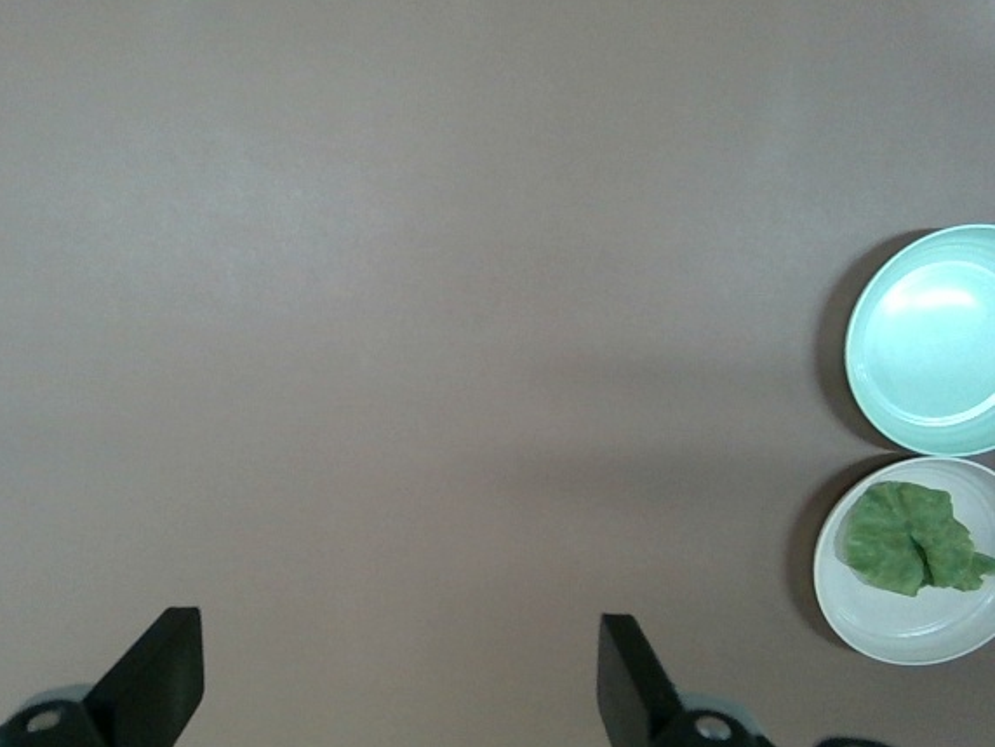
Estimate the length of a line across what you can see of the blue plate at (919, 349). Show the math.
Physical span ≈ 18.4 cm
Opposite edges: (920, 241), (920, 451)
Apparent span = 451 − 241 = 210 px
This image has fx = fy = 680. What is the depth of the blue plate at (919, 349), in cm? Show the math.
Depth = focal length × physical span ÷ apparent span = 680 × 18.4 ÷ 210 = 59.6 cm
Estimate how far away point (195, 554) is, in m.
0.621
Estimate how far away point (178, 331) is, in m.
0.594
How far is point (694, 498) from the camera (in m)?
0.615
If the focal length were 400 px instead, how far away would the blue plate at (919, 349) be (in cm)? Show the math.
Depth = focal length × physical span ÷ apparent span = 400 × 18.4 ÷ 210 = 35.0 cm
